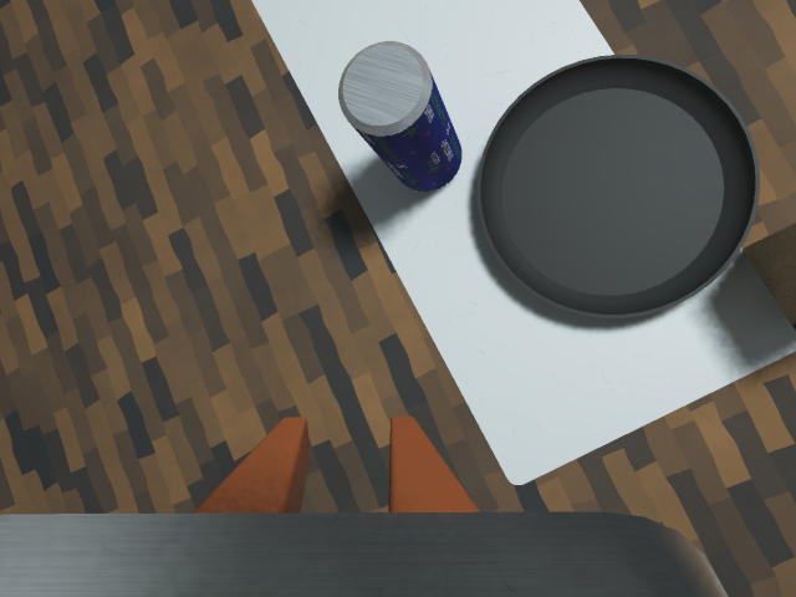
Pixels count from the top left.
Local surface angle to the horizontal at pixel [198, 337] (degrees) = 0
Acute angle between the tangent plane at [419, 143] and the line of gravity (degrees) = 0
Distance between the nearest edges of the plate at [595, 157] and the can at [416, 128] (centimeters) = 1.7
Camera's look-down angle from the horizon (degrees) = 76
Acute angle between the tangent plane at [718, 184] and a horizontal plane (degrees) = 2
